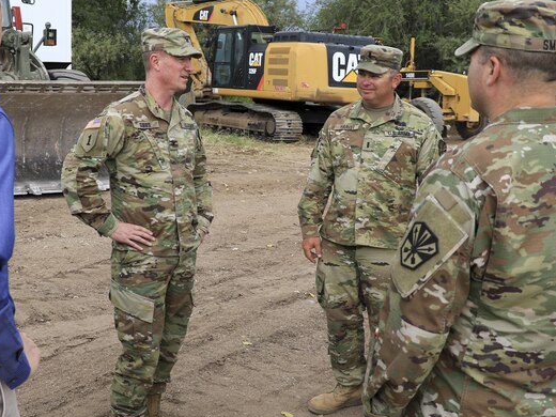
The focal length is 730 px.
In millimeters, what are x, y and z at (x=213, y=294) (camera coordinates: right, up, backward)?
(-518, -687, -5854)

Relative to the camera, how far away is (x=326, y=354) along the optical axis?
4.92 meters

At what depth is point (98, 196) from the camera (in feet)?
11.4

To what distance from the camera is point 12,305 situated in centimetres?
176

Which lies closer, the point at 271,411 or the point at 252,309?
the point at 271,411

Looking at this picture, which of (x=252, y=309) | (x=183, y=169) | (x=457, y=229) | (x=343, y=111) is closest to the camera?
(x=457, y=229)

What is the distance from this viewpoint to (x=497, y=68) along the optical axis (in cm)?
198

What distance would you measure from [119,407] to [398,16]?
2399 centimetres

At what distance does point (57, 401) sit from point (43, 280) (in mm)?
2164

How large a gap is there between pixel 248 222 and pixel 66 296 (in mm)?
2931

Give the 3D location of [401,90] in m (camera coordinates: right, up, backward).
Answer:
(3.28, 3.14, -19.54)

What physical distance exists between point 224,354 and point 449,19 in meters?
23.0

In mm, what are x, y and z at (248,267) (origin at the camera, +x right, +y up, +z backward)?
(-268, -539, -6664)

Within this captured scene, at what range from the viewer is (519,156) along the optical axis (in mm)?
1891

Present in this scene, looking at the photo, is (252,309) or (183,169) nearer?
(183,169)

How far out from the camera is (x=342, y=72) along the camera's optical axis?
15.3 meters

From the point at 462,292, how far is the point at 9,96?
7.47 m

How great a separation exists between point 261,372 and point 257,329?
671 millimetres

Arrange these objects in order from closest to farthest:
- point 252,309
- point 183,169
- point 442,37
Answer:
point 183,169 → point 252,309 → point 442,37

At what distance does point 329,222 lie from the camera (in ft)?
13.4

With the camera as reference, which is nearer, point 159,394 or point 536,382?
point 536,382

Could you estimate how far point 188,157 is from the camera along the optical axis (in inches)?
142

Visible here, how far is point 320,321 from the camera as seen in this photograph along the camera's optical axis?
5.44 meters
